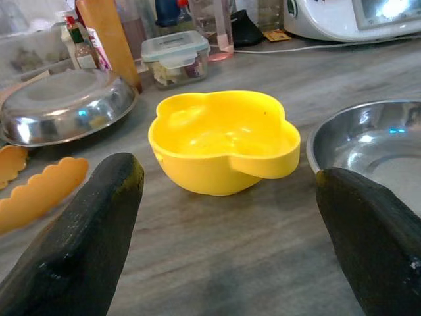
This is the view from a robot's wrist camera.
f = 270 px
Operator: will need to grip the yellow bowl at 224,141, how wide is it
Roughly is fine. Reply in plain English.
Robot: That'd be about 10 cm.
